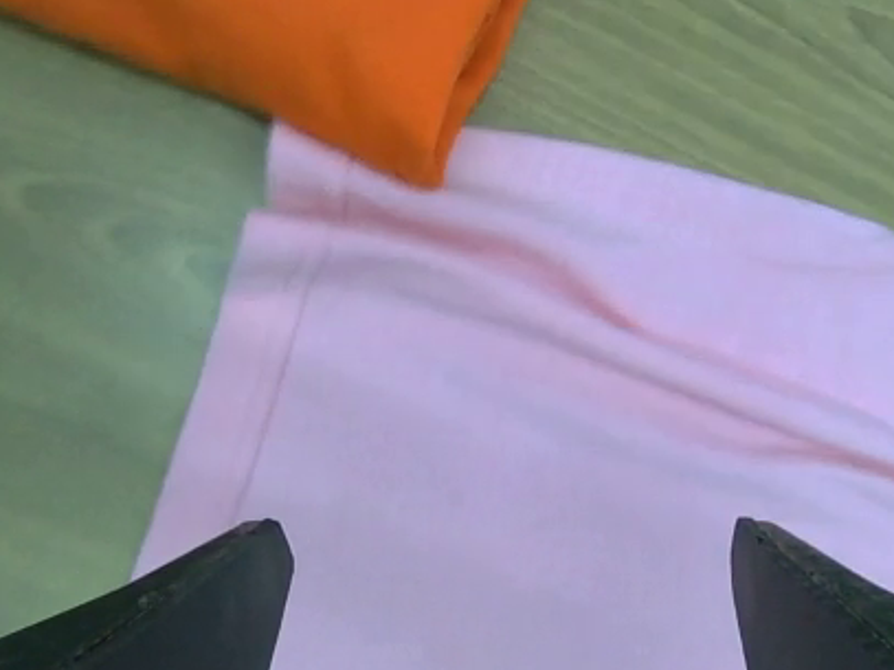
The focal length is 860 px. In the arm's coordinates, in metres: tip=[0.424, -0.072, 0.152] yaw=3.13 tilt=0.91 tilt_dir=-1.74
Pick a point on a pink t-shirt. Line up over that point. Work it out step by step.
Pink t-shirt: at (508, 394)
Going straight down, the gripper lands at: (443, 498)
Gap right in the image ≈ 0.022 m
Gap up in the image ≈ 0.034 m
Image right, in the arm's axes = (cos(yaw), sin(yaw)) = (cos(3.13), sin(3.13)) = (-1.000, 0.012)
Image up, in the arm's axes = (-sin(yaw), cos(yaw)) = (-0.012, -1.000)
Move = gap right · image right + gap up · image up = 0.022 · (-1.000, 0.012) + 0.034 · (-0.012, -1.000) = (-0.022, -0.034) m
New position = tip + move = (0.424, -0.072) + (-0.022, -0.034) = (0.402, -0.106) m
Length of the move = √((-0.022)² + (-0.034)²) = 0.040 m
Already lined up (within 0.02 m)? 0.040 ≥ 0.02, so no
